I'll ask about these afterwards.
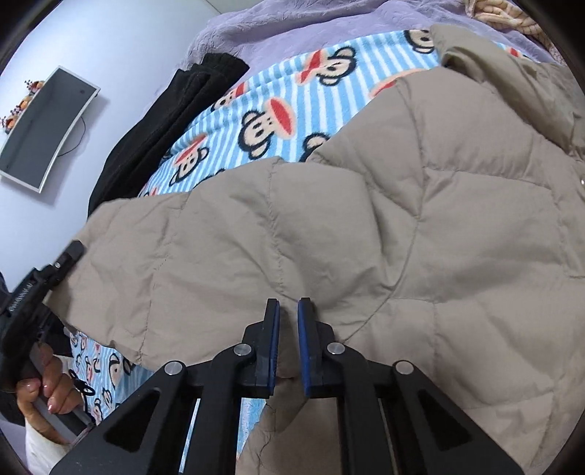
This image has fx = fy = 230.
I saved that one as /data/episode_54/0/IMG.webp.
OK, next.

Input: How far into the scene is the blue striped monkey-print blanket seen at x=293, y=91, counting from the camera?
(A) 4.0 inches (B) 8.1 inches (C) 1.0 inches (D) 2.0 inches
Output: B
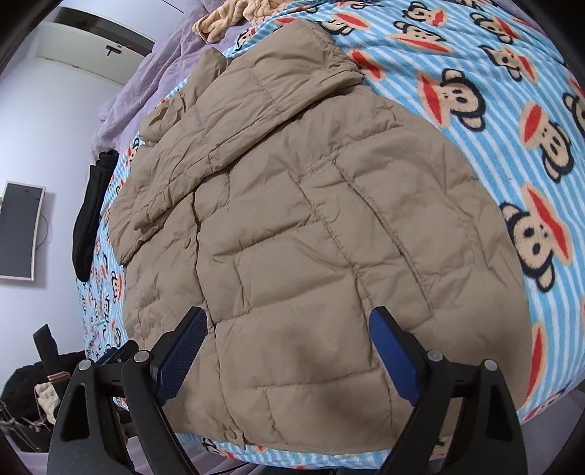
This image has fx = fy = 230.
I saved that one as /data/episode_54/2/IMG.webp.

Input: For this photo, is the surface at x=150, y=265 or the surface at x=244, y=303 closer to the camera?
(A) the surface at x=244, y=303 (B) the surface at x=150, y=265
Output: A
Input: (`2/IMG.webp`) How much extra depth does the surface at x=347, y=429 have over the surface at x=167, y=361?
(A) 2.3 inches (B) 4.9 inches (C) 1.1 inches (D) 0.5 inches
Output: A
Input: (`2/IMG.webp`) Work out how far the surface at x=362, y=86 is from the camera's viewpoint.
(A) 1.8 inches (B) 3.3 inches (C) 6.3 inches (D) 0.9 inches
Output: C
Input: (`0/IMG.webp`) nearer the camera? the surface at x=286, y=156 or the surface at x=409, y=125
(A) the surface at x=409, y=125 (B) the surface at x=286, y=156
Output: A
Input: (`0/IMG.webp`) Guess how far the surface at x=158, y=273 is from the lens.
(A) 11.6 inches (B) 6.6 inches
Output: B
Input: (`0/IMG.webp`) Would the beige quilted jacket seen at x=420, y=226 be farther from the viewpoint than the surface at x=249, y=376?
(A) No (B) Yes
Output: B
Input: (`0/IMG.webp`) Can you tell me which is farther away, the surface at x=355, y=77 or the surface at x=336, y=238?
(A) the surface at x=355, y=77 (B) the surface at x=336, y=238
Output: A
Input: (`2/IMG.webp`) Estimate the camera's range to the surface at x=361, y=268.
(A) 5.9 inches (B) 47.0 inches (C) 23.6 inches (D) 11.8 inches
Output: A
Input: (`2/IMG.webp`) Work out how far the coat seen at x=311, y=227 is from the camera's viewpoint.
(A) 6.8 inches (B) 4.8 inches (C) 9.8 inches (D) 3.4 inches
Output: A
